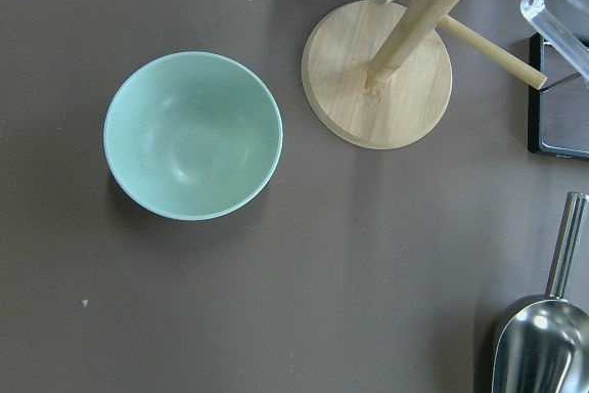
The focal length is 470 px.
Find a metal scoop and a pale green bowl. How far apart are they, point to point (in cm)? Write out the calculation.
Metal scoop: pixel (548, 347), depth ~ 41.8 cm
Pale green bowl: pixel (194, 122), depth ~ 41.2 cm
Gap in the image plane ~ 37.0 cm
Depth gap = 41.8 - 41.2 = 0.6 cm
Straight-line distance = sqrt(gap in the image plane**2 + depth gap**2) = sqrt(37.0**2 + 0.6**2) = 37.0 cm
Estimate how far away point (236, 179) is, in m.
0.396
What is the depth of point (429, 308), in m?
0.430
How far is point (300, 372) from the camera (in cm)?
40.0
